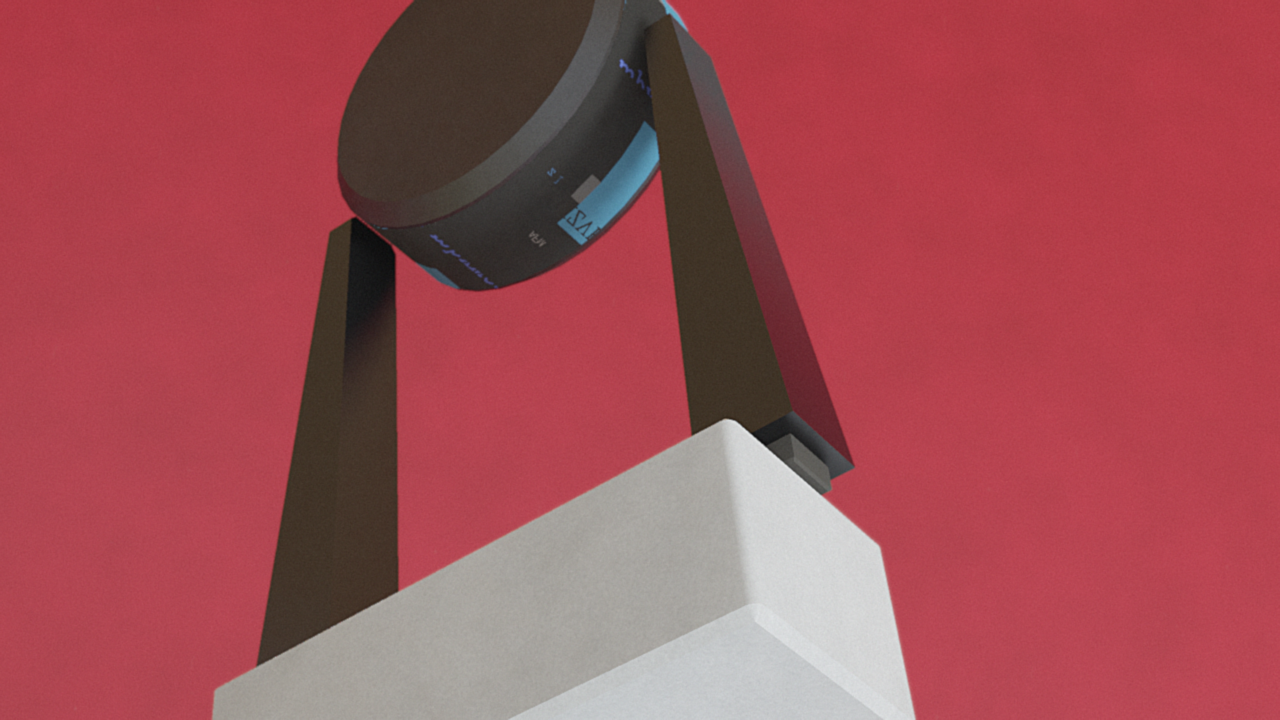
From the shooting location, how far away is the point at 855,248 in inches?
49.84

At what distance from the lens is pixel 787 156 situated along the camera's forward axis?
129.5 cm

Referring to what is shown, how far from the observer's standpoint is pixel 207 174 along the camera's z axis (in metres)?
1.231

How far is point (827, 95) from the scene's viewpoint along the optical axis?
52.16 inches

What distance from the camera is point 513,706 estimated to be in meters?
0.297

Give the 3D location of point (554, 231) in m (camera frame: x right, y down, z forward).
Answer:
(-0.019, -0.028, 0.409)

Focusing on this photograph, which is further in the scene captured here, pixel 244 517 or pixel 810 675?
pixel 244 517

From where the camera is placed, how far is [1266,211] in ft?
4.341

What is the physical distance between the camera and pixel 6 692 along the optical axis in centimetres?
105.3

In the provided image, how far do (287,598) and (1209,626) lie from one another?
35.62 inches

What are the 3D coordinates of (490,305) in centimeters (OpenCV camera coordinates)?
(-9.6, -3.5, 121.0)

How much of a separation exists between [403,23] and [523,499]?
71.6 cm

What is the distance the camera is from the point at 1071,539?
3.875 ft

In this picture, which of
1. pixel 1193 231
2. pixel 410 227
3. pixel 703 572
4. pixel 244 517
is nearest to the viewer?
pixel 703 572

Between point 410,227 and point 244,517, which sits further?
point 244,517

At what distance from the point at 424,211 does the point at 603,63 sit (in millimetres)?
50

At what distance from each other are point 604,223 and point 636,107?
0.086ft

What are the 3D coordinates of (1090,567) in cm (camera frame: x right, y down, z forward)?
(28.2, 13.0, 117.3)

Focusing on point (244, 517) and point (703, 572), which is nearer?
point (703, 572)

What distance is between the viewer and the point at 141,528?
1.109 m

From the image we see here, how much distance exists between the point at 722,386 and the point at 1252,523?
0.958m

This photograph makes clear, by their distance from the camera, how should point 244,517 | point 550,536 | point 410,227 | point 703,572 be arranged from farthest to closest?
point 244,517 → point 410,227 → point 550,536 → point 703,572
